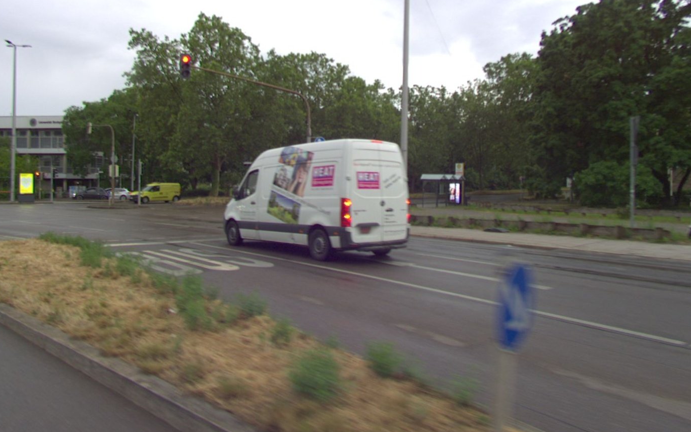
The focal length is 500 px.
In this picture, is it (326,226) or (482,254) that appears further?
(482,254)

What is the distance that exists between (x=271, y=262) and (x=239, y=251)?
83.5 inches

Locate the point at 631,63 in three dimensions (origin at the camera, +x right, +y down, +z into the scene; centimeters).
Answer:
(1836, -955, 3248)

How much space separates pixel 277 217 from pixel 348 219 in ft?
8.12

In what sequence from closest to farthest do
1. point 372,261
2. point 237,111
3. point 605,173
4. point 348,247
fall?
point 348,247, point 372,261, point 605,173, point 237,111

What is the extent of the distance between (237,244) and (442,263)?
5715 millimetres

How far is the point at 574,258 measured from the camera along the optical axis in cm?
1207

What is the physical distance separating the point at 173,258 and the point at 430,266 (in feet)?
18.8

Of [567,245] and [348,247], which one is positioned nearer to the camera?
[348,247]

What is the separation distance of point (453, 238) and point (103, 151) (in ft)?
231

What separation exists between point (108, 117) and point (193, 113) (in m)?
29.5

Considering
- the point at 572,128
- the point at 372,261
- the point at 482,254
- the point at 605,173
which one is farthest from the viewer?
the point at 572,128

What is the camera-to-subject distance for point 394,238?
10.9m

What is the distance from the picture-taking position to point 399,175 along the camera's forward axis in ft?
36.1

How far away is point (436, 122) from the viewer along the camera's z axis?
64.2m

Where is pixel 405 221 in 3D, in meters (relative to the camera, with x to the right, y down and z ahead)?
(1.31, 0.10, 11.10)

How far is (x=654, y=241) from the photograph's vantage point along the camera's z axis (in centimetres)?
1373

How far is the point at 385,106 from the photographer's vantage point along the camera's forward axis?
221 ft

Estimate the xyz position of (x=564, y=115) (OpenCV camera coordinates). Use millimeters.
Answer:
(15153, -6798, 35032)

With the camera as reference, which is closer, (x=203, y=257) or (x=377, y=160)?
(x=377, y=160)

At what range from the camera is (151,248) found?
13677mm

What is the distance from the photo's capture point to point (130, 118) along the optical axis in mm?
65619

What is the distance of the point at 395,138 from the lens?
56.7 m
